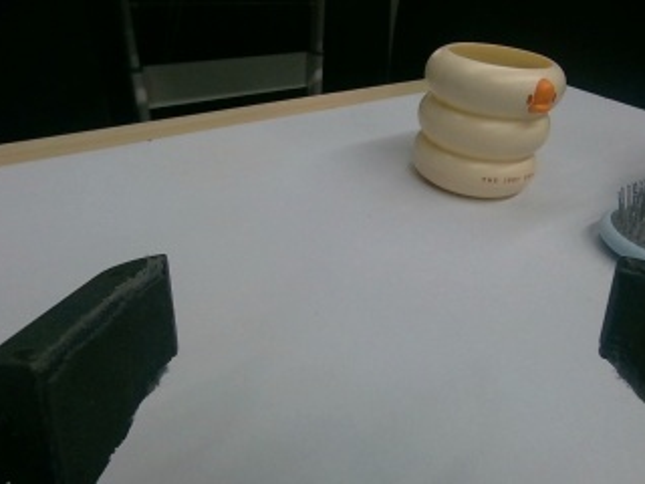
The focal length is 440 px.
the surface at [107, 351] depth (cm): 7
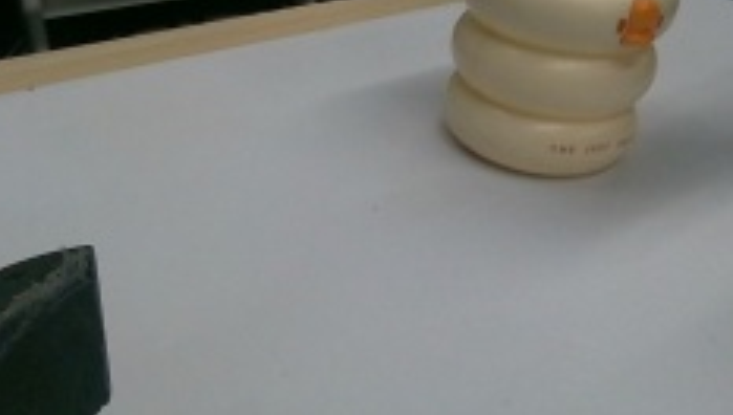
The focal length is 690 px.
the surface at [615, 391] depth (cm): 23
